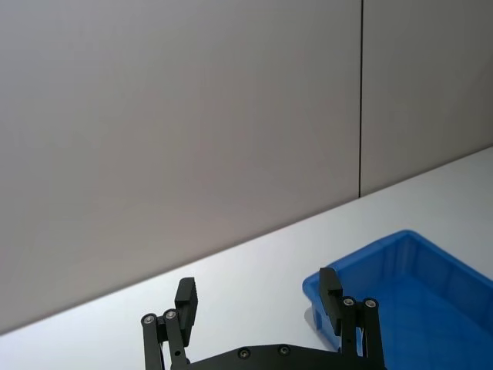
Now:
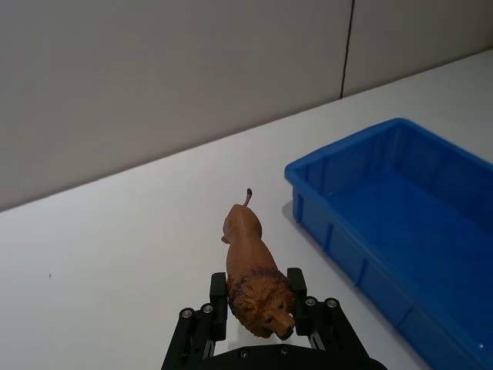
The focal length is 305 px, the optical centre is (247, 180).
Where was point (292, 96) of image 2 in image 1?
[313, 200]
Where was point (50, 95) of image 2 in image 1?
[115, 216]
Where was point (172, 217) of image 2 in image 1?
[207, 320]
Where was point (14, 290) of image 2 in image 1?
out of view
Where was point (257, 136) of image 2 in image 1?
[283, 238]
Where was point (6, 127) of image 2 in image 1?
[81, 242]
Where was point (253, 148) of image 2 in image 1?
[279, 250]
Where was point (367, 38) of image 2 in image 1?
[377, 147]
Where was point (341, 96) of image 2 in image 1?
[359, 195]
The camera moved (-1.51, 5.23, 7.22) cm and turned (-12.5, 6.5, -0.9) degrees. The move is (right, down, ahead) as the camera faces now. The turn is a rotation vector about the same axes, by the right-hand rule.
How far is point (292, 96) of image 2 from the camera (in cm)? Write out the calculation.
Same point in image 1: (313, 200)
Lens distortion: small
Without the rotation = (313, 200) rotated by (12.5, -6.5, 0.9) degrees = (278, 134)
Parallax in y = 134 - 96 = 38 px
Pixels from centre = 134 - 180 = -46 px
Depth = (focal length * move down - pixels from centre * move ahead) / parallax = (305 * 5.23 - (-46) * 7.22) / 38 = (1595.15 - (-332.12)) / 38 = 1927.27 / 38 = 50.7 cm
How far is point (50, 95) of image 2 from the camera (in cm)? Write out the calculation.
Same point in image 1: (115, 216)
Lens distortion: small
Without the rotation = (115, 216) rotated by (12.5, -6.5, 0.9) degrees = (72, 147)
Parallax in y = 147 - 95 = 52 px
Pixels from centre = 147 - 180 = -33 px
Depth = (focal length * move down - pixels from centre * move ahead) / parallax = (305 * 5.23 - (-33) * 7.22) / 52 = (1595.15 - (-238.26)) / 52 = 1833.41 / 52 = 35.3 cm
